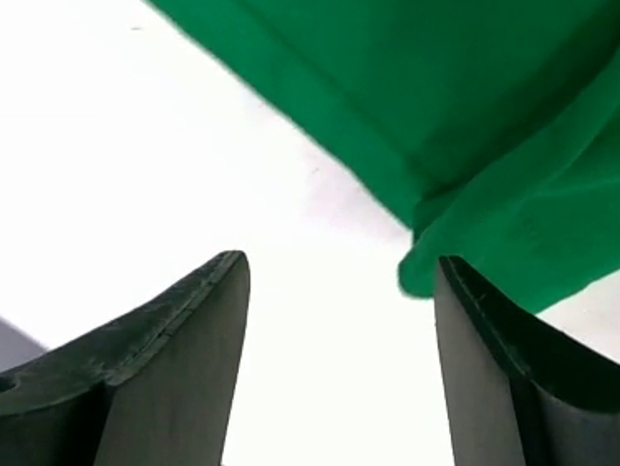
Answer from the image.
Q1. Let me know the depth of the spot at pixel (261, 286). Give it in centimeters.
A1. It's 25.4 centimeters away.

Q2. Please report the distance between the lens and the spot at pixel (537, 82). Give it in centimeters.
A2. Looks like 16.4 centimeters.

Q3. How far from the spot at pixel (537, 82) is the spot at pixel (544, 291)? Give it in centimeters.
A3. It comes to 7.2 centimeters.

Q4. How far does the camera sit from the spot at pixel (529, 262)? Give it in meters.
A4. The spot at pixel (529, 262) sits about 0.198 meters away.

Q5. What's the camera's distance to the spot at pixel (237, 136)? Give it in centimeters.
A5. About 21.0 centimeters from the camera.

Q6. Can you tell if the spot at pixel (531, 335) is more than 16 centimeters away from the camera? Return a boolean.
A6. False

